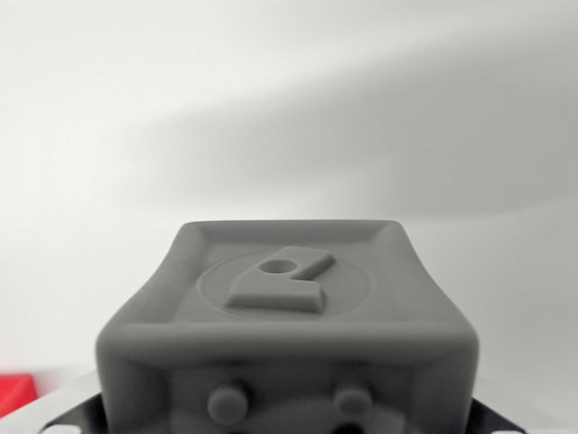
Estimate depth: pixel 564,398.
Estimated at 259 millimeters.
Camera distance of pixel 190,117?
I'd say 214 millimeters.
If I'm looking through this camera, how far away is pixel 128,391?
Close to 72 millimeters.
